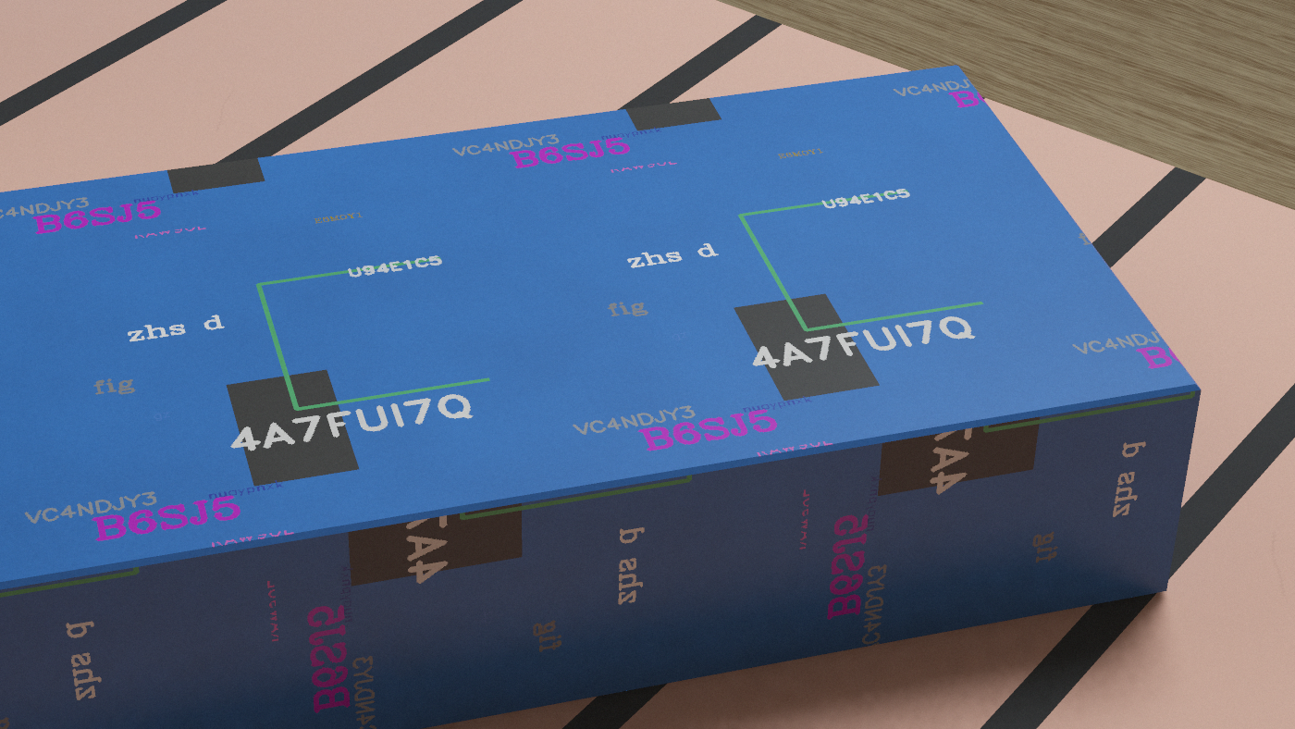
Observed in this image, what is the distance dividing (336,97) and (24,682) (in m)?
0.221

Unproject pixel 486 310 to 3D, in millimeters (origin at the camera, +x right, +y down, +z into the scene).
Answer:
(-27, -9, 464)

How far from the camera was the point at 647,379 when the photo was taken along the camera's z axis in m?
0.449

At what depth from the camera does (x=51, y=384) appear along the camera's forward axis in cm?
44.5

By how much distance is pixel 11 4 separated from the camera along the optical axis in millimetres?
639

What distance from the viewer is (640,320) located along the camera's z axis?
463mm

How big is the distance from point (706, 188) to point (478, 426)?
0.265 feet

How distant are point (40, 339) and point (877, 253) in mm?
144

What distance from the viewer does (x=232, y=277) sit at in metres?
0.471

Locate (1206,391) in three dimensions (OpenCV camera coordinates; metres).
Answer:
(0.107, 0.005, 0.526)

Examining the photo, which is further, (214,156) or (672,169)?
(214,156)

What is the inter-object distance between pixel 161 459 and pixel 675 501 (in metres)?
0.081

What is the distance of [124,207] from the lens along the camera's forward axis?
488 mm

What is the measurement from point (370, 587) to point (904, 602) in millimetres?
93

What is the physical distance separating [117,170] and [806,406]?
20.1 centimetres

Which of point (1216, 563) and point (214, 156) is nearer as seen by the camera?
point (1216, 563)

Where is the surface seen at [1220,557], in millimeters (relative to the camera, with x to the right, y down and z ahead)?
(102, 34, 486)

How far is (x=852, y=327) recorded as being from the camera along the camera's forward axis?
462 mm

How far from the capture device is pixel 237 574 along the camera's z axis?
0.417 m

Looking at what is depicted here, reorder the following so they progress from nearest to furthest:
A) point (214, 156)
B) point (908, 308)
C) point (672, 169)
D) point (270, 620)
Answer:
point (270, 620), point (908, 308), point (672, 169), point (214, 156)

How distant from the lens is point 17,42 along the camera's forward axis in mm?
625

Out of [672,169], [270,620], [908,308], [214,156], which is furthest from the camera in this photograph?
[214,156]
